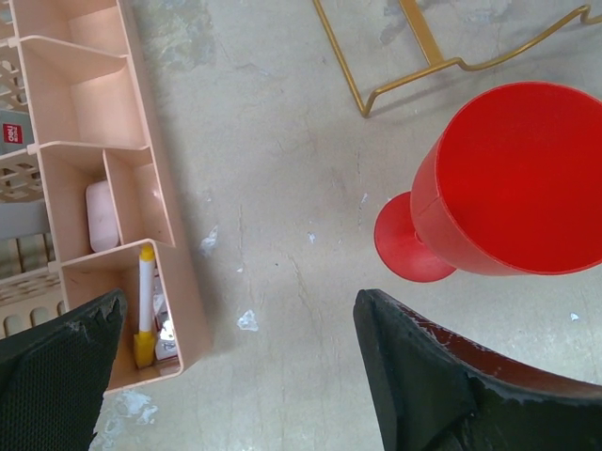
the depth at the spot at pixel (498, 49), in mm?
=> Somewhere near 360mm.
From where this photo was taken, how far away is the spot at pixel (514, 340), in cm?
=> That's 32.2cm.
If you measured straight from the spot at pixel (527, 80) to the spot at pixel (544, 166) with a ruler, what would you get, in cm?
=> I get 17.9cm.
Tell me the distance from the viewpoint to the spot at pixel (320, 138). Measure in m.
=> Close to 0.345m.
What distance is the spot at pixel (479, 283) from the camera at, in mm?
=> About 329mm from the camera.
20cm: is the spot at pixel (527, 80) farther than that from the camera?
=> yes
